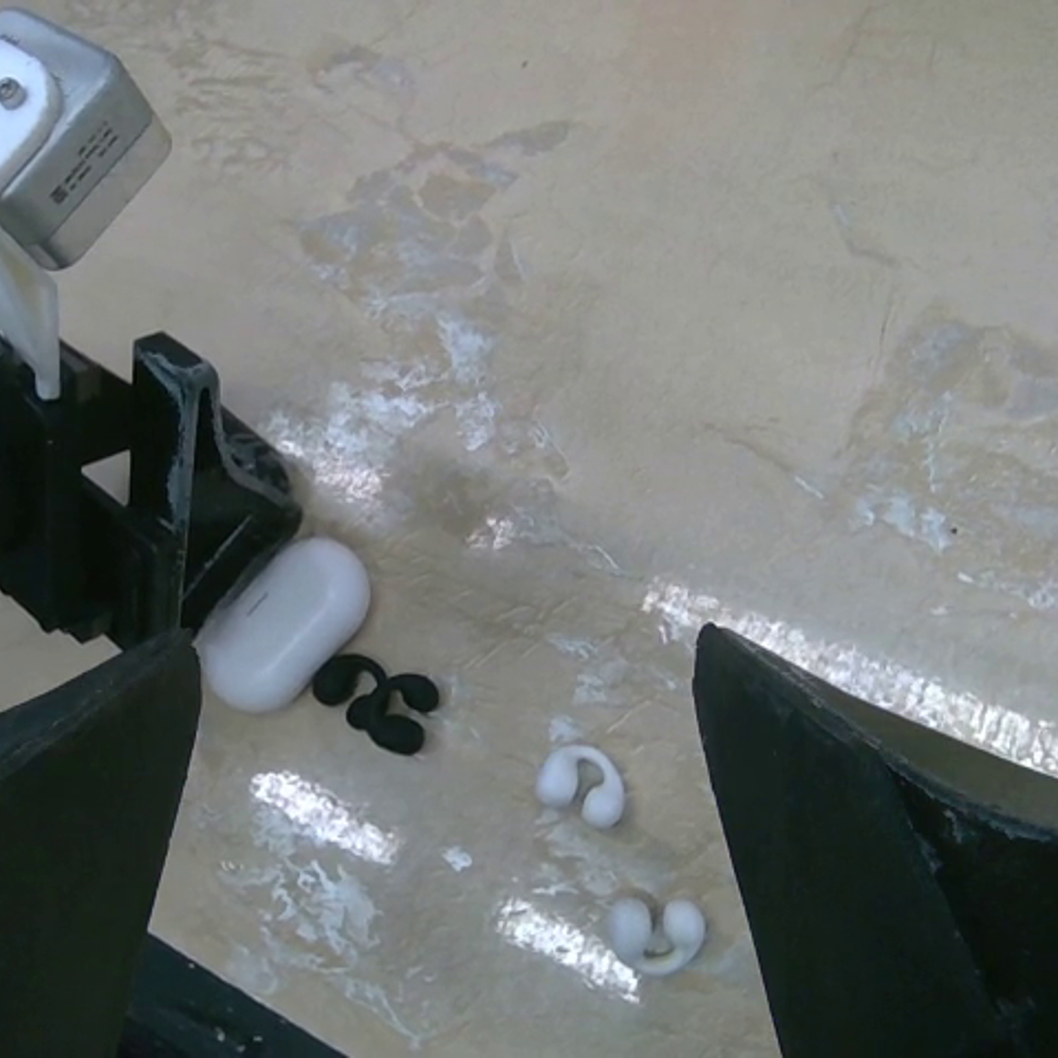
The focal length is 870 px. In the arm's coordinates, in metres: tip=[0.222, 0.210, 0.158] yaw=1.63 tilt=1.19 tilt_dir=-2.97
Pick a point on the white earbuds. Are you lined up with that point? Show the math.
White earbuds: pixel (580, 783)
Going straight down, the gripper lands at: (570, 725)
Error right in the image ≈ 0.003 m
Error up in the image ≈ -0.018 m
Image right, in the arm's axes = (cos(yaw), sin(yaw)) = (cos(1.63), sin(1.63)) = (-0.059, 0.998)
Image up, in the arm's axes = (-sin(yaw), cos(yaw)) = (-0.998, -0.059)
Move = error right · image right + error up · image up = 0.003 · (-0.059, 0.998) + (-0.018) · (-0.998, -0.059) = (0.018, 0.004) m
New position = tip + move = (0.222, 0.210) + (0.018, 0.004) = (0.240, 0.214) m
Distance to move = √(0.018² + 0.004²) = 0.018 m
Lined up (within 0.02 m)? 0.018 < 0.02, so yes
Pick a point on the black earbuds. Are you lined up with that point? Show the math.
Black earbuds: pixel (375, 702)
Going straight down, the gripper lands at: (570, 725)
Error right in the image ≈ -0.063 m
Error up in the image ≈ 0.009 m
Image right, in the arm's axes = (cos(yaw), sin(yaw)) = (cos(1.63), sin(1.63)) = (-0.059, 0.998)
Image up, in the arm's axes = (-sin(yaw), cos(yaw)) = (-0.998, -0.059)
Move = error right · image right + error up · image up = -0.063 · (-0.059, 0.998) + 0.009 · (-0.998, -0.059) = (-0.005, -0.063) m
New position = tip + move = (0.222, 0.210) + (-0.005, -0.063) = (0.217, 0.147) m
Distance to move = √((-0.005)² + (-0.063)²) = 0.063 m
Lined up (within 0.02 m)? 0.063 ≥ 0.02, so no
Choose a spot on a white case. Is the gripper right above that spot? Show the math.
White case: pixel (285, 624)
Going straight down, the gripper lands at: (570, 725)
Error right in the image ≈ -0.090 m
Error up in the image ≈ 0.033 m
Image right, in the arm's axes = (cos(yaw), sin(yaw)) = (cos(1.63), sin(1.63)) = (-0.059, 0.998)
Image up, in the arm's axes = (-sin(yaw), cos(yaw)) = (-0.998, -0.059)
Move = error right · image right + error up · image up = -0.090 · (-0.059, 0.998) + 0.033 · (-0.998, -0.059) = (-0.028, -0.092) m
New position = tip + move = (0.222, 0.210) + (-0.028, -0.092) = (0.194, 0.118) m
Distance to move = √((-0.028)² + (-0.092)²) = 0.096 m
Lined up (within 0.02 m)? 0.096 ≥ 0.02, so no
